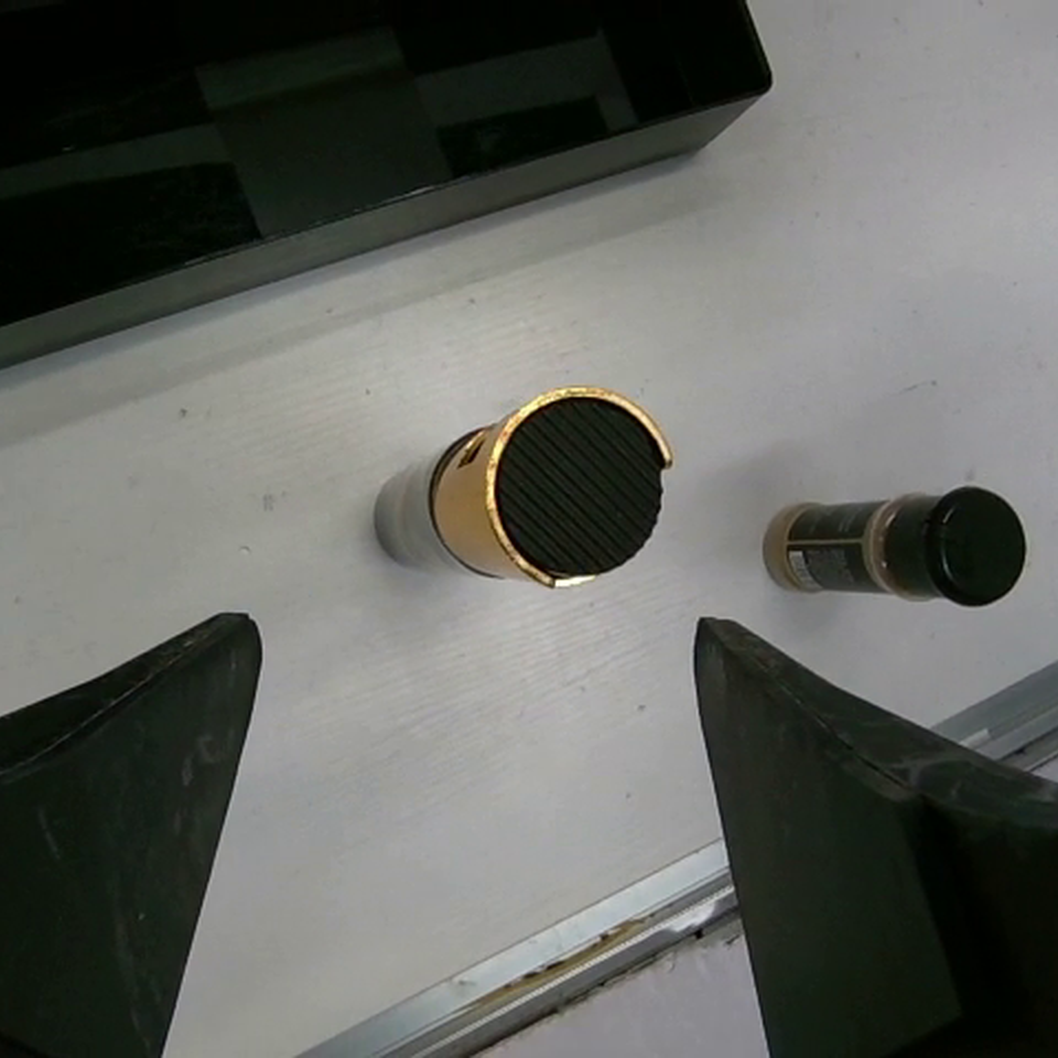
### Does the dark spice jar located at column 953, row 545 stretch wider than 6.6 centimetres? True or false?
False

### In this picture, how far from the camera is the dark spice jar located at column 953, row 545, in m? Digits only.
0.289

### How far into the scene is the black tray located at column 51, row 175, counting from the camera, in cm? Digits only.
30.7

